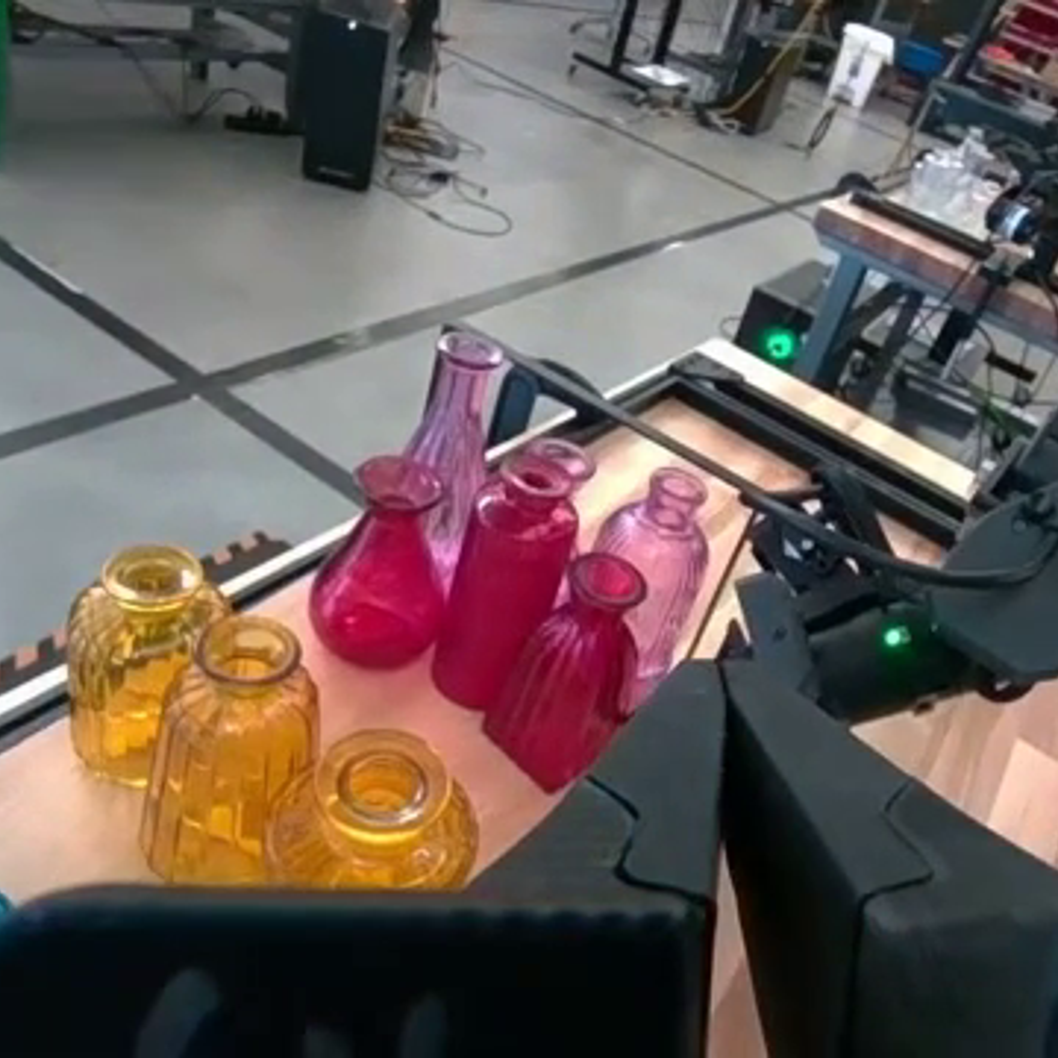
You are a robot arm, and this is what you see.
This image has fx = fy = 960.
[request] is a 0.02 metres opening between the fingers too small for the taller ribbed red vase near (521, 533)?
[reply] yes
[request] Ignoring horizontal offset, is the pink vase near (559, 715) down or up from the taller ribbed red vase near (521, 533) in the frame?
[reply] down
